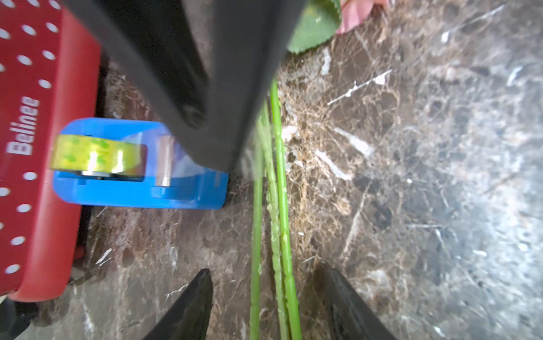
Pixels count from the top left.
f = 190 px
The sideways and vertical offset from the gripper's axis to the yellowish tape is 0.102 metres left and 0.048 metres up.
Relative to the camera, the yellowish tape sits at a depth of 0.106 metres.
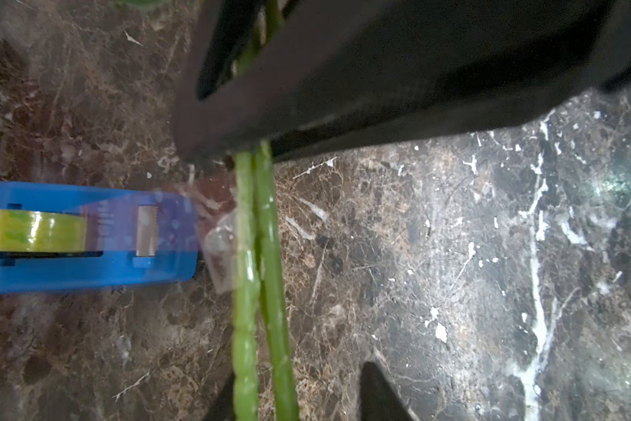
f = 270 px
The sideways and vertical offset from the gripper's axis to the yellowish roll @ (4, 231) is 0.138 metres left and 0.027 metres up.
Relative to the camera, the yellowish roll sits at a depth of 0.125 metres.
